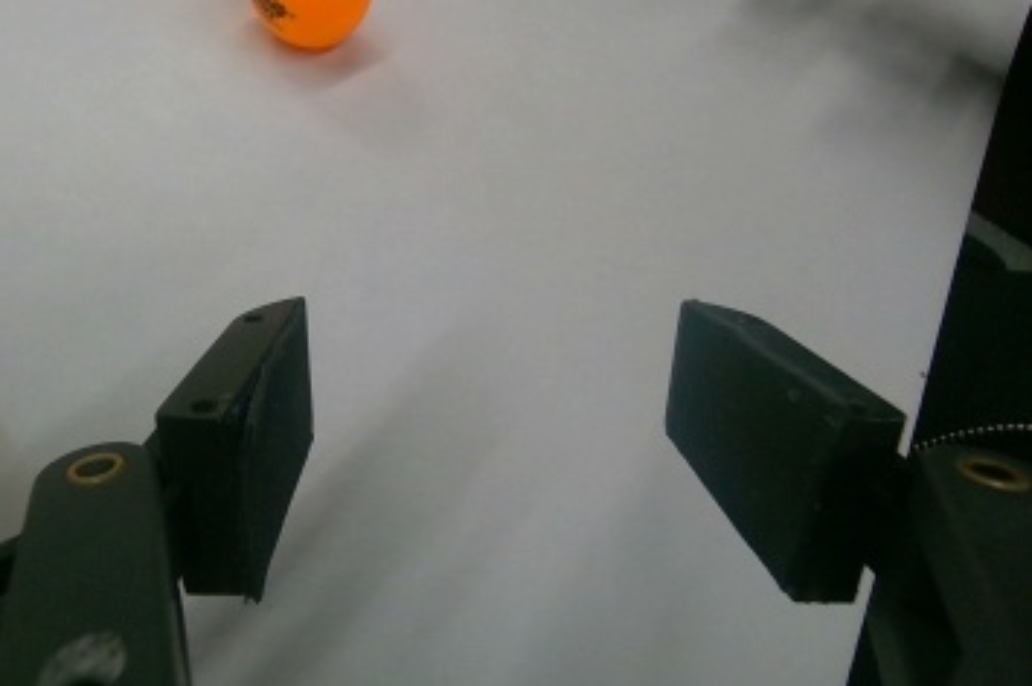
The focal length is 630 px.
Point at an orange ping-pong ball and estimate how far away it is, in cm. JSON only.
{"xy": [321, 24], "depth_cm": 19.3}
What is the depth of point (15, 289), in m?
0.14
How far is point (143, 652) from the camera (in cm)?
4.7
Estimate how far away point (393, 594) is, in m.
0.13
